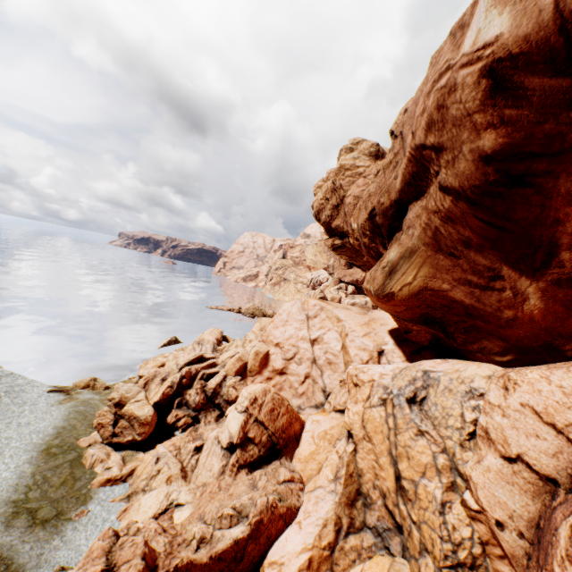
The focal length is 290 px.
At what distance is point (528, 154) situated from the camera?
25.0ft

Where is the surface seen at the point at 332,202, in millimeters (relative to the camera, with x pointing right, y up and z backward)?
(8017, 14555, -49812)

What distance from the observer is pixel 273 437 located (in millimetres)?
14523

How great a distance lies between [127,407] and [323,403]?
11844 mm

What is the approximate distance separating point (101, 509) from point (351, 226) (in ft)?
65.1

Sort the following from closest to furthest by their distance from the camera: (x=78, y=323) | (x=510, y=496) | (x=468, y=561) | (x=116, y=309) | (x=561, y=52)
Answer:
(x=561, y=52)
(x=510, y=496)
(x=468, y=561)
(x=78, y=323)
(x=116, y=309)

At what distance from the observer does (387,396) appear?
1205cm

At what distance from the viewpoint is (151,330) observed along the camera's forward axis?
4075cm

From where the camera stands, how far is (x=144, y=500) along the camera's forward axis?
13.2 metres

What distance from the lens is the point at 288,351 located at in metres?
20.2

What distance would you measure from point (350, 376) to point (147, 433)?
12162 mm

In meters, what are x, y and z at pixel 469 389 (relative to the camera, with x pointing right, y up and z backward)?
(6.50, -3.65, -10.12)

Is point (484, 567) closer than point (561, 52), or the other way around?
point (561, 52)

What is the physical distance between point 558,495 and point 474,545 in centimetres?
321

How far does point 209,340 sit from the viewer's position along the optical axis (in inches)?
965

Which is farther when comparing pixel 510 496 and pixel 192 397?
pixel 192 397

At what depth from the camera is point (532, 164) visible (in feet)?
25.2

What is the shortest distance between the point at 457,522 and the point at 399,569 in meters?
3.28

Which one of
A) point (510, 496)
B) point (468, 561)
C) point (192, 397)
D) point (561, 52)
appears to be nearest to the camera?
point (561, 52)

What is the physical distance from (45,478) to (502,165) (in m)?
21.8

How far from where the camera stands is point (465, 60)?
807cm

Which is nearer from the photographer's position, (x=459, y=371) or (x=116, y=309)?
(x=459, y=371)

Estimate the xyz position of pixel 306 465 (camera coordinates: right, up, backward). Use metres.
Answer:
(1.00, -8.95, -14.28)
